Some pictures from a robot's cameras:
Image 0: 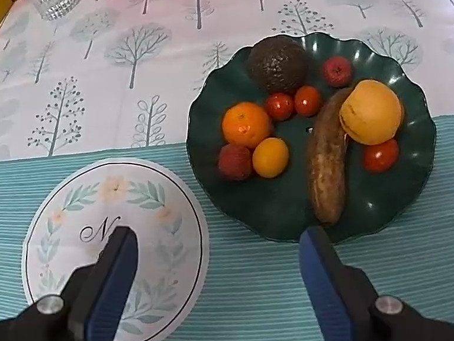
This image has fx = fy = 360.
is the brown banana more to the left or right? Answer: right
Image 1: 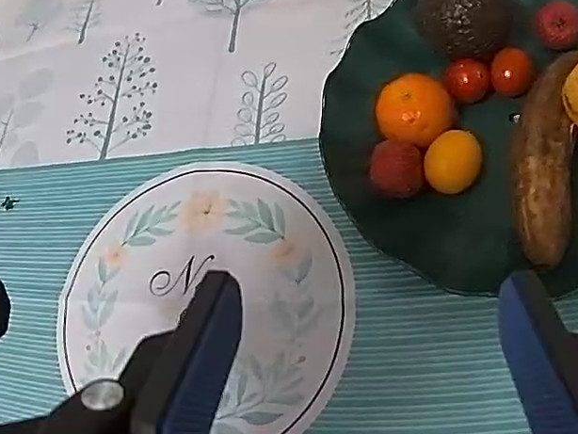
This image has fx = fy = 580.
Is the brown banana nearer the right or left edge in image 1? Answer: right
